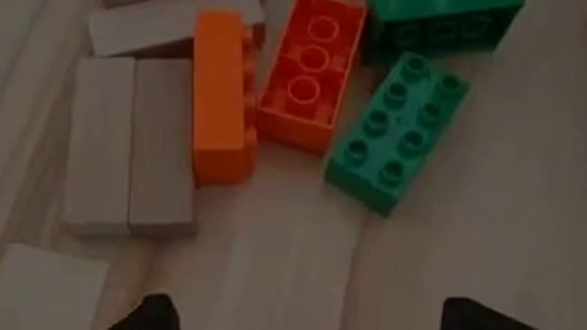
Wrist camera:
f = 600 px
If the plain tan wooden block at x=163, y=172 were moved to the other side of the green brick at x=381, y=153, which way would it travel in the picture, right or left?
Answer: right
If the arm is centered on the plain tan wooden block at x=163, y=172 and needs to be centered on the green brick at x=381, y=153, does it move left or right in the camera view?
Answer: right
